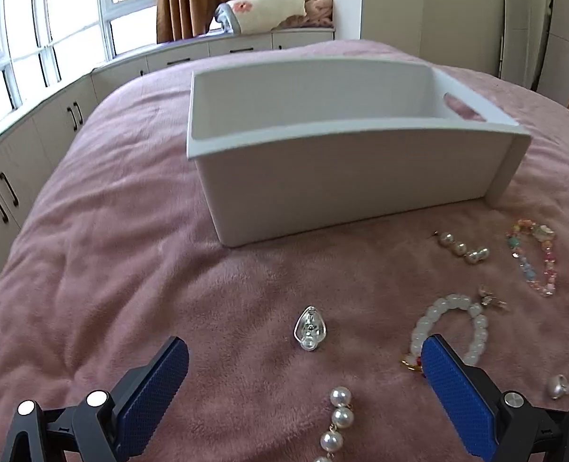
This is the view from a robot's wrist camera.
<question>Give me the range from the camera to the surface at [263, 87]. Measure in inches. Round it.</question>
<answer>11</answer>
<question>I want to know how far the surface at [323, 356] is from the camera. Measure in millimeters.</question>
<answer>156</answer>
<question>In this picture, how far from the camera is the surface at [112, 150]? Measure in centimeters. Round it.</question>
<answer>35</answer>
